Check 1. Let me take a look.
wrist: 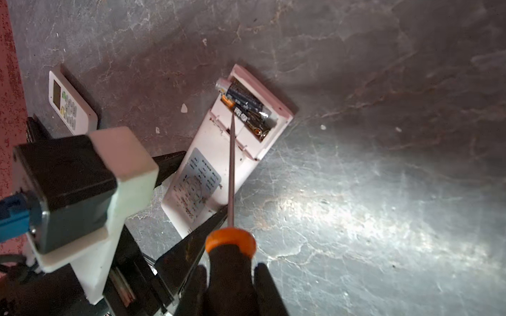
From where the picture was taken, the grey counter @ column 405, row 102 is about 13.1 cm away.
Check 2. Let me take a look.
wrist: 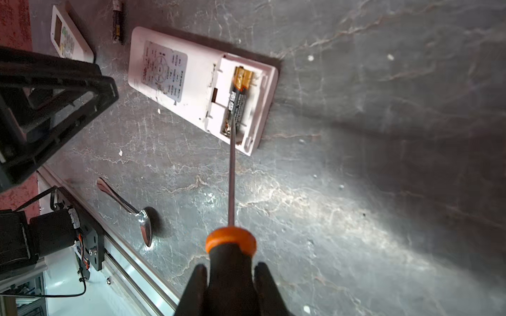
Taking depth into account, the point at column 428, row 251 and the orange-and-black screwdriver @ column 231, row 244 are 9.6 cm apart.
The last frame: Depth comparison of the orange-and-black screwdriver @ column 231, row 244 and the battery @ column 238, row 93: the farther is the battery.
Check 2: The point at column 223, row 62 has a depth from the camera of 15.6 cm.
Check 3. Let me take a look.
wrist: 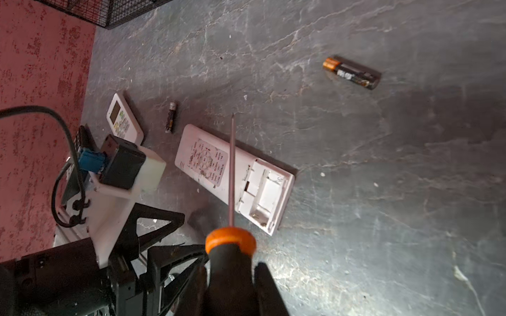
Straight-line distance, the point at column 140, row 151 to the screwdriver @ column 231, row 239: 13.1 cm.
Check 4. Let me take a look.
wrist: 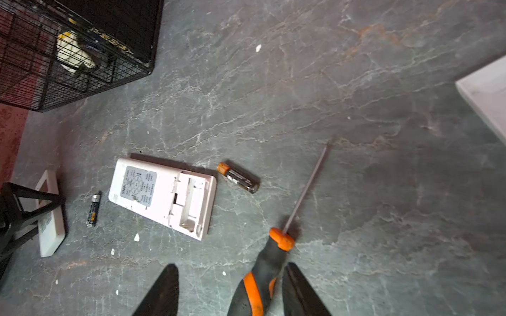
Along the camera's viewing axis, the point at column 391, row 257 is 16.3 cm out.
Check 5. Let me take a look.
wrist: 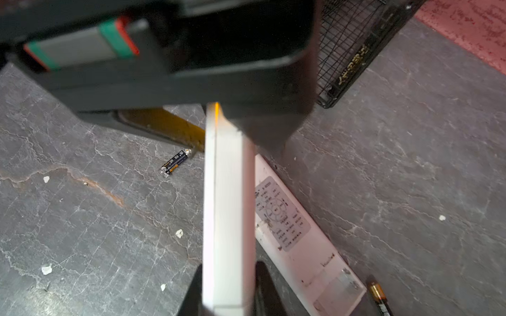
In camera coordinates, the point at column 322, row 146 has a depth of 29.7 cm.
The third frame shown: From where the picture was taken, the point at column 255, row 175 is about 23.1 cm away.
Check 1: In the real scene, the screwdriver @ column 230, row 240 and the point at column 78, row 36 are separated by 35.3 cm, point to point.
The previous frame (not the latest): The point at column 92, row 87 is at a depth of 39.1 cm.
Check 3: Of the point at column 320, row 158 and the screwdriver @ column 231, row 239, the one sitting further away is the point at column 320, row 158.
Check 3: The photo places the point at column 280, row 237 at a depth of 22.9 cm.
